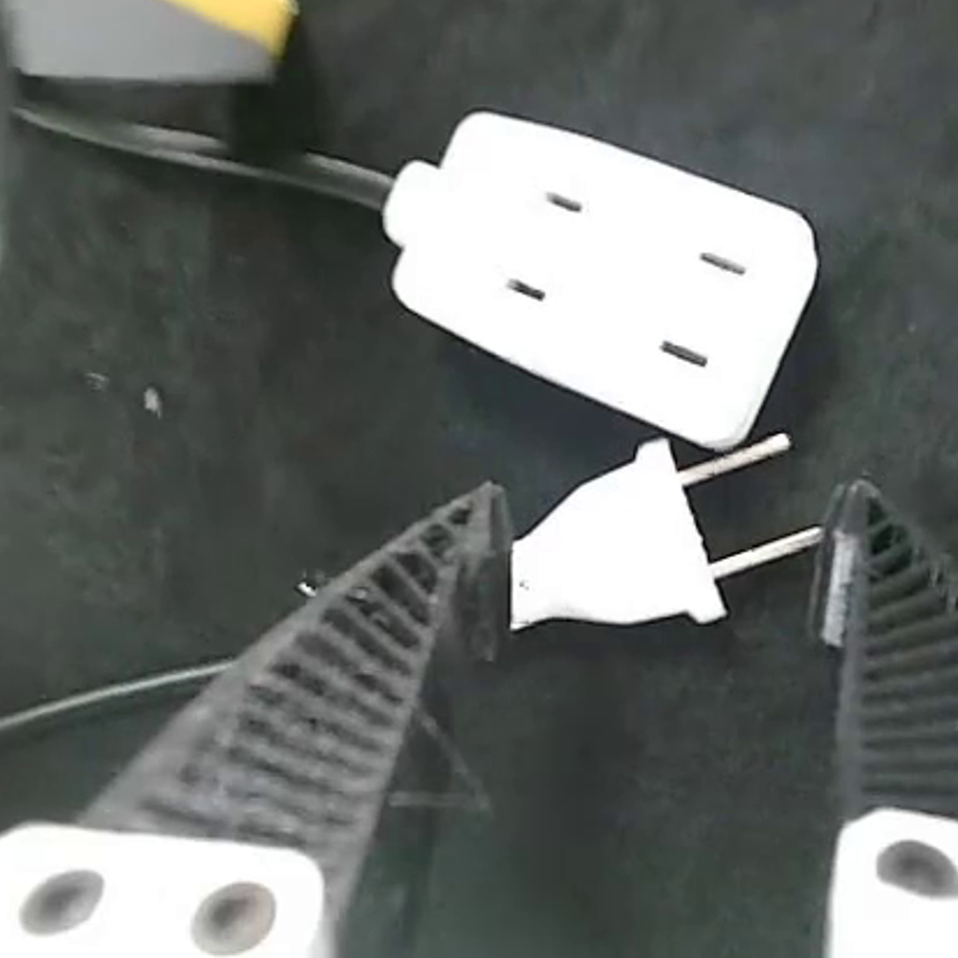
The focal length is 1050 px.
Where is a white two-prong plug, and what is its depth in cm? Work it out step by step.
Pixel: (615, 557)
Edge pixels: (658, 441), (667, 615)
Size in pixels = √((667 - 658)² + (615 - 441)²) = 174 px
Real size ≈ 2.3 cm
Distance = focal length × real size / size in pixels = 1050 × 2.3 / 174 = 13.9 cm
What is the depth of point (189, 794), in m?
0.084
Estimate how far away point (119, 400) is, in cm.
16.2
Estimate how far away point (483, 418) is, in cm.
15.1
